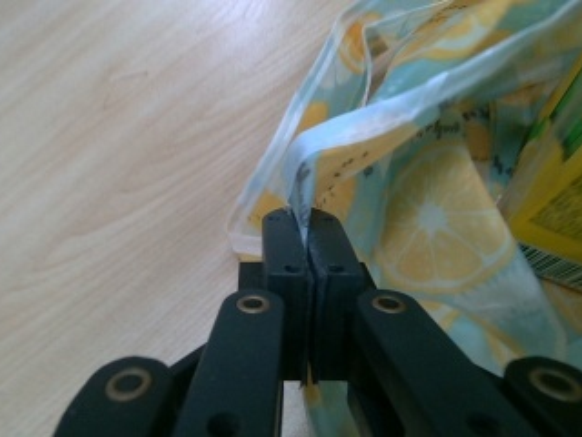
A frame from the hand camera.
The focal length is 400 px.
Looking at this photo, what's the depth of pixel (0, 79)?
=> 22.6 centimeters
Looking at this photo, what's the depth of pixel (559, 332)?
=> 11.4 centimeters
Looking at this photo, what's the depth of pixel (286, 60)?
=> 20.7 centimeters
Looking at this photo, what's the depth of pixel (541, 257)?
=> 13.4 centimeters
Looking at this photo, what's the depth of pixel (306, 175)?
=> 9.8 centimeters
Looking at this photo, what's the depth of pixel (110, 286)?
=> 16.6 centimeters
